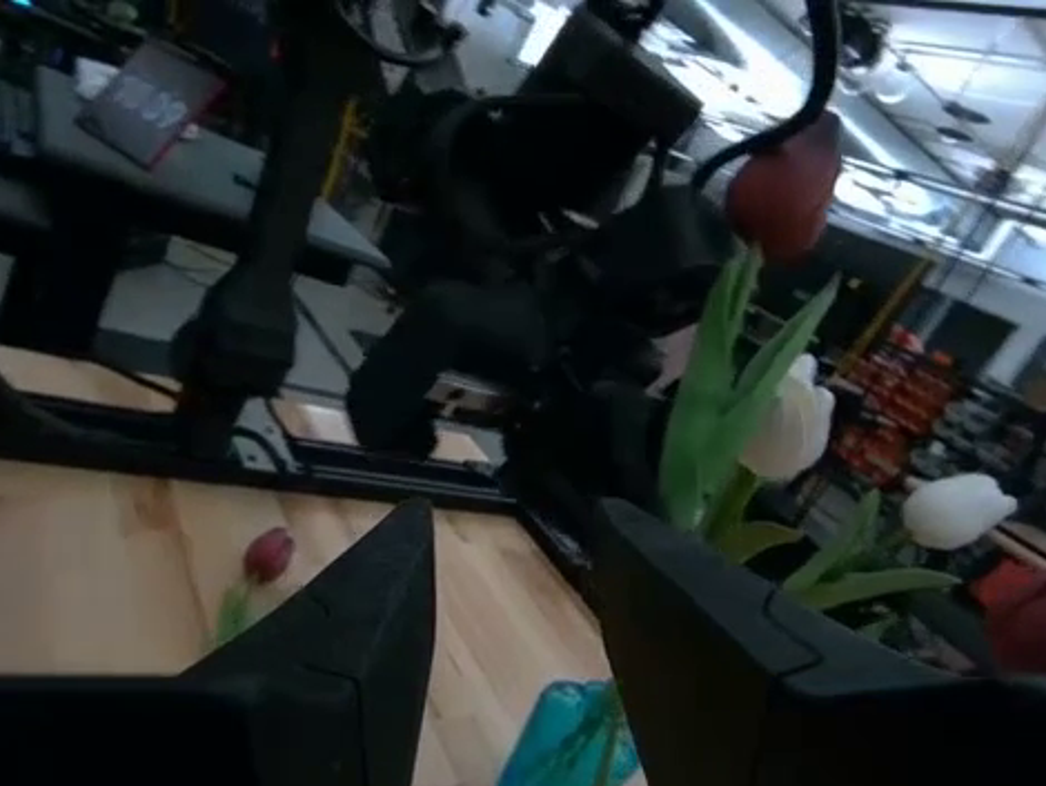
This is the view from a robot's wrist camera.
1. Tell me if the white tulip at [958, 508] is wider than 0.05 m. True or false?
false
2. Camera distance of the white tulip at [958, 508]? A rough figure will do.
approx. 0.36 m
3. Could you tell me how long the white tulip at [958, 508] is in the real world? A rough figure will do.
approx. 0.05 m
